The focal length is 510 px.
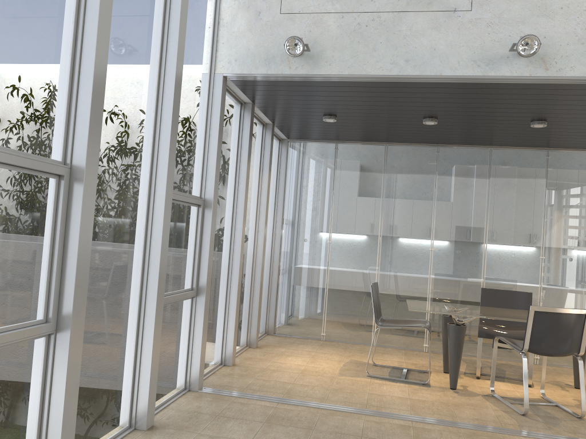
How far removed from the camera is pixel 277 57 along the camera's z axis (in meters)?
4.25

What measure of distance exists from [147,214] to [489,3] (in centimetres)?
304

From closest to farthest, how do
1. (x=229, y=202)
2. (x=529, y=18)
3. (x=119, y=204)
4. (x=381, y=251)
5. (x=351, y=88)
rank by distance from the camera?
1. (x=119, y=204)
2. (x=529, y=18)
3. (x=351, y=88)
4. (x=229, y=202)
5. (x=381, y=251)

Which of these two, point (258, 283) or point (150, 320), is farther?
point (258, 283)

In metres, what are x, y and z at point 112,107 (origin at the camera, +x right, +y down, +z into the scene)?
(-1.04, -0.64, 2.91)

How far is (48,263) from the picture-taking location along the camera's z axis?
2.45 meters

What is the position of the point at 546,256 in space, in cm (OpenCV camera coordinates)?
(315, 46, 631)

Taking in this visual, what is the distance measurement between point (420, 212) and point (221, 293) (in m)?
2.98

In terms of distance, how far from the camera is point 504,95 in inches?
172

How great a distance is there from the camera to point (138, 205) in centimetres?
329

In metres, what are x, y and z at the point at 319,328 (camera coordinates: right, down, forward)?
(0.36, 1.46, 6.80)

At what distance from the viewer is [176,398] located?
4007mm

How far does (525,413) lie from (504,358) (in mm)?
2279

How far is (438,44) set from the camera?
401 centimetres

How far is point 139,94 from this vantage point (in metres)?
3.21

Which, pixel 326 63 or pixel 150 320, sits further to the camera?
pixel 326 63

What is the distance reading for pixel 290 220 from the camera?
7.00 m

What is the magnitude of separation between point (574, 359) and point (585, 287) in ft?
4.43

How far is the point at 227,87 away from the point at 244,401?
2.77m

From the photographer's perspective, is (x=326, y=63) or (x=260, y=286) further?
(x=260, y=286)

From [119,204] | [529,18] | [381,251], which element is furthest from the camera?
[381,251]

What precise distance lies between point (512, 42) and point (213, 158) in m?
2.55

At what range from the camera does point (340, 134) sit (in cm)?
643
